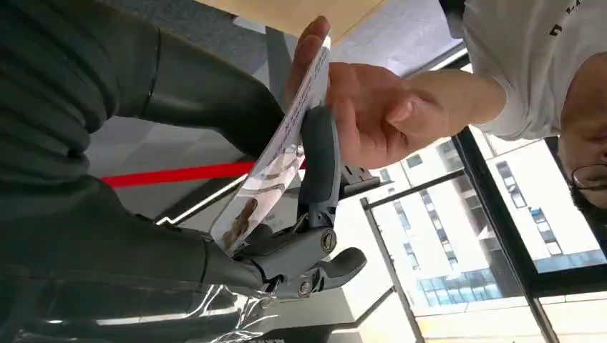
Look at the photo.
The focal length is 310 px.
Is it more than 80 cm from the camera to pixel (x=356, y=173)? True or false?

True.

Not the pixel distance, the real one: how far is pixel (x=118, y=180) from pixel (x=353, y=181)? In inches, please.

~32.9 in

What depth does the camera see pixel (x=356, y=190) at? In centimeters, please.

Estimated at 125.4 cm.

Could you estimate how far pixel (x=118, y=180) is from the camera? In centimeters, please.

Roughly 89.7 cm.

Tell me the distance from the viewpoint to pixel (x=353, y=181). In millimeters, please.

The depth is 1279 mm.

